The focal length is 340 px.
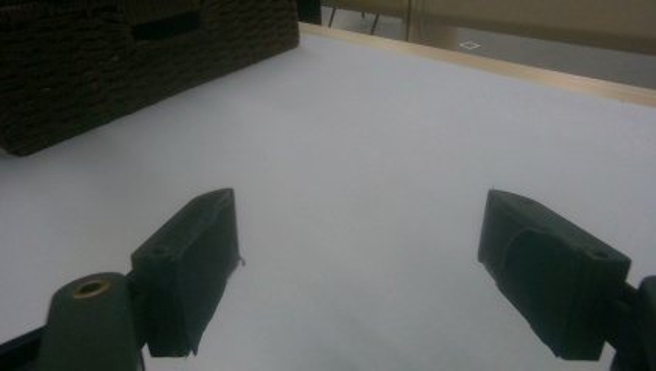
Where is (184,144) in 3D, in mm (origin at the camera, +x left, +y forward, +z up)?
(135, 319, 39)

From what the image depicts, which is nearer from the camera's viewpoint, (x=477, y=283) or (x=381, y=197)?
(x=477, y=283)

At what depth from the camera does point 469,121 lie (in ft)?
1.051

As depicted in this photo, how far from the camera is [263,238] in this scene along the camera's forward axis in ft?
0.737

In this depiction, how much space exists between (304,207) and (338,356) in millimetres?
107

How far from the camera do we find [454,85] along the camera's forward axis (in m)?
0.379

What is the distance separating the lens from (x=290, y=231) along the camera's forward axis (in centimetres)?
22.9

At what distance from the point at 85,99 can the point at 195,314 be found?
0.357 metres

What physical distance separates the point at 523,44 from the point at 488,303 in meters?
2.439

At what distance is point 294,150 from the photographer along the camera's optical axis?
30.0 cm

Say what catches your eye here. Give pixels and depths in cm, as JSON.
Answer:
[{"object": "wicker basket", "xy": [116, 53], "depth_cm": 33.8}]

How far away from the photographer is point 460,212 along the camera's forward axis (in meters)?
0.233

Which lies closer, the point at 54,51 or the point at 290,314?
the point at 290,314

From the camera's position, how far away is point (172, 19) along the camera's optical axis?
1.243 ft

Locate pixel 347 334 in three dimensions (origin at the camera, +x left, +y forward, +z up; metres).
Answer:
(-0.010, 0.173, -0.077)

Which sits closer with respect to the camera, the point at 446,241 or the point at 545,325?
the point at 545,325

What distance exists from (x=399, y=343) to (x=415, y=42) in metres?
1.813

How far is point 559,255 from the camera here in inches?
2.70
